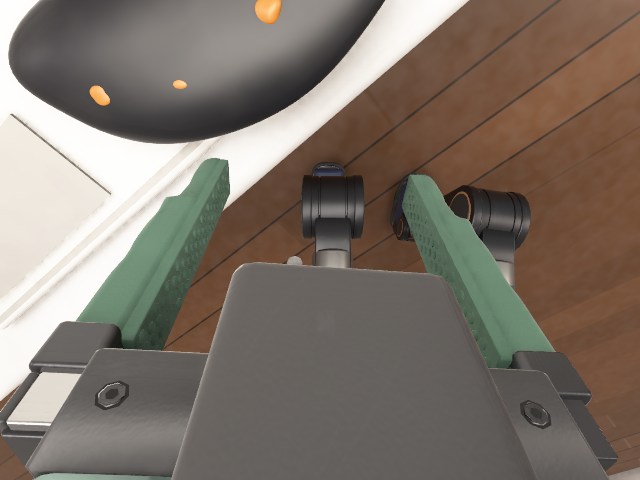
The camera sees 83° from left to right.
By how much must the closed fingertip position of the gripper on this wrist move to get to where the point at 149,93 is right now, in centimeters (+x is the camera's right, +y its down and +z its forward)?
(-8.0, -4.3, 0.4)

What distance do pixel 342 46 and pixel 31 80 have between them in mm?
151

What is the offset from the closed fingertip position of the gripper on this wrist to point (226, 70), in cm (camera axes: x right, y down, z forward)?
(-4.2, -5.1, -0.3)

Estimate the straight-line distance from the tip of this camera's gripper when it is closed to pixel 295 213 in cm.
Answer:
95.5

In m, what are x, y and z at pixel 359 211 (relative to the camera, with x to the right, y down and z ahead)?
(0.064, -0.046, 0.587)

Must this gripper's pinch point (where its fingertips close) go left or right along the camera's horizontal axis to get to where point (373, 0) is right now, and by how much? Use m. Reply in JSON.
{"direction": "right", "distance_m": 0.023}

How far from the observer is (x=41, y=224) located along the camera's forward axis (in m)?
0.25

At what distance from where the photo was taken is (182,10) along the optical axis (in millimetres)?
154

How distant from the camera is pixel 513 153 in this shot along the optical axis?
1.01 meters

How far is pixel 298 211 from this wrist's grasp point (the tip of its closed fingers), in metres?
0.95

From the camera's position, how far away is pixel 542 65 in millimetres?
881

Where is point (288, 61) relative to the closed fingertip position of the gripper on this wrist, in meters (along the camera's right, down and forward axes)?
(-0.013, -0.054, -0.004)

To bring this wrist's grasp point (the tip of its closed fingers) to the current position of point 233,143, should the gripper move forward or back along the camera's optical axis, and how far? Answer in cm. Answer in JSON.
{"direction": "forward", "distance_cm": 6.7}

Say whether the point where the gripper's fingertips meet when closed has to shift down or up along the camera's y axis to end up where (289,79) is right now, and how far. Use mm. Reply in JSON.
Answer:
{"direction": "up", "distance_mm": 48}

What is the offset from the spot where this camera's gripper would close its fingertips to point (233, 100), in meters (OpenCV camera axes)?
(-0.040, -0.040, 0.006)

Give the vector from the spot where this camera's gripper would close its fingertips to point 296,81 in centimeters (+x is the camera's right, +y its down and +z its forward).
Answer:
(-1.0, -4.8, 0.3)

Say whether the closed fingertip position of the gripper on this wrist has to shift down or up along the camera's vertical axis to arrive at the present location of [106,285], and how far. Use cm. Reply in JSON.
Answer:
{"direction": "down", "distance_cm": 3.7}

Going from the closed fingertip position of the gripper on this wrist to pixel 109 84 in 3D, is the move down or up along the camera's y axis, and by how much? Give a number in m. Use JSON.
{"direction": "up", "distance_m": 0.047}

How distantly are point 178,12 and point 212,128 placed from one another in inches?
1.98

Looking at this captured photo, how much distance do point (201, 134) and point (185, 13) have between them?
2.11 inches
